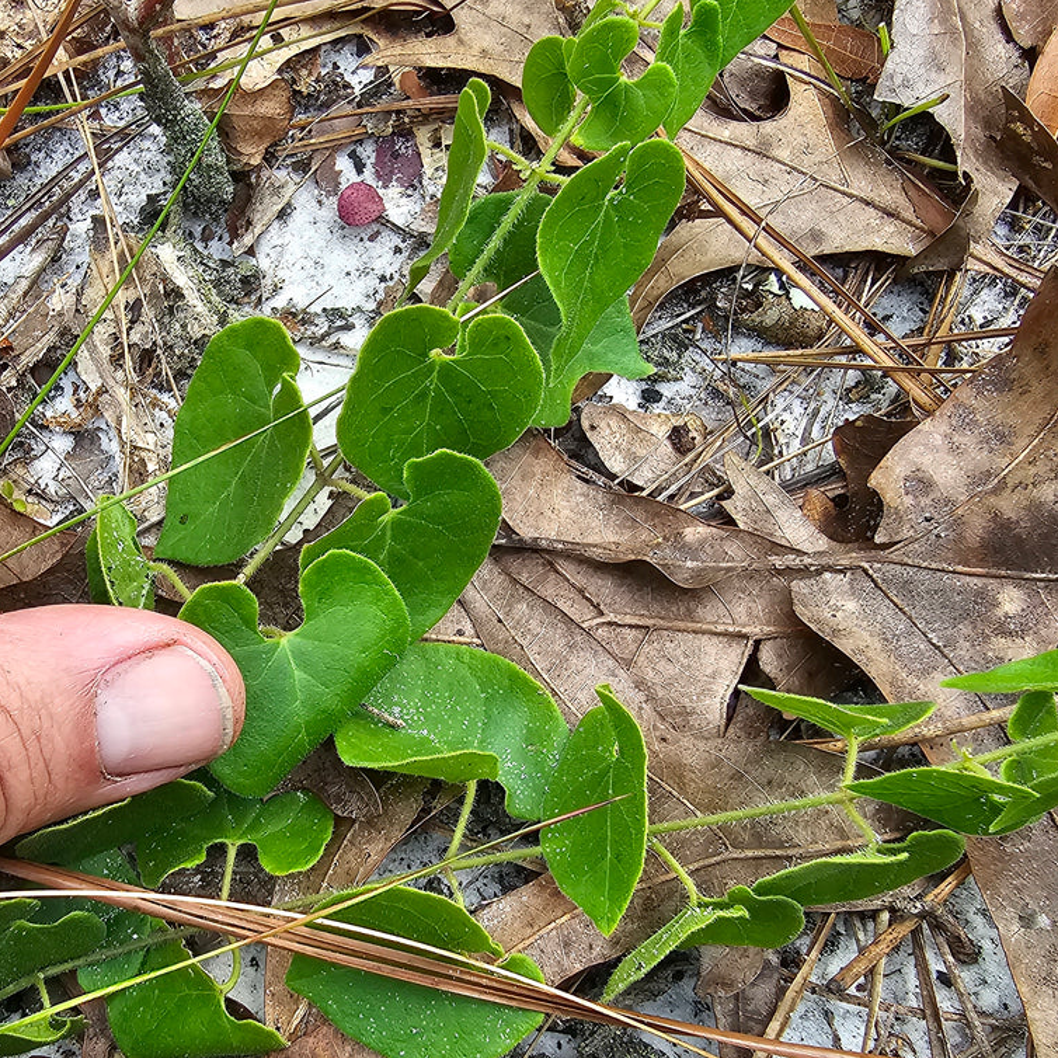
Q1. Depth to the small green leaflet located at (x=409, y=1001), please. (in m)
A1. 0.163 m from the camera.

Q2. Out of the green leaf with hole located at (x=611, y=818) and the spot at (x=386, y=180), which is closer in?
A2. That would be the green leaf with hole located at (x=611, y=818).

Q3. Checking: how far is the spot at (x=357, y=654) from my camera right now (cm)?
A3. It's 15.2 cm away.

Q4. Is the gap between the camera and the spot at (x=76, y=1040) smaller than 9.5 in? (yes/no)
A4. yes

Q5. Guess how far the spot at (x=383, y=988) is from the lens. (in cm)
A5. Estimated at 16.5 cm.

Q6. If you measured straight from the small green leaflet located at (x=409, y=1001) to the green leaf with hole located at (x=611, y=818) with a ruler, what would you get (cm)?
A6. Best guess: 3.3 cm.

